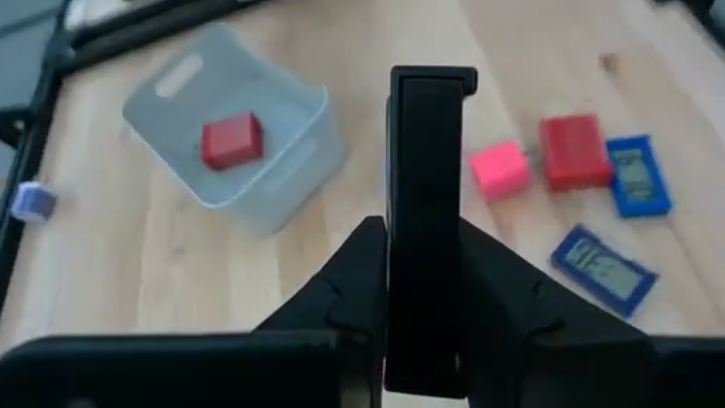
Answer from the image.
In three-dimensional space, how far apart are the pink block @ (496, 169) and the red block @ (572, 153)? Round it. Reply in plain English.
Approximately 6 cm.
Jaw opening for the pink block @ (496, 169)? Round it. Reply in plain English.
Something like 4 cm.
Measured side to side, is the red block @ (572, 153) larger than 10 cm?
Nope
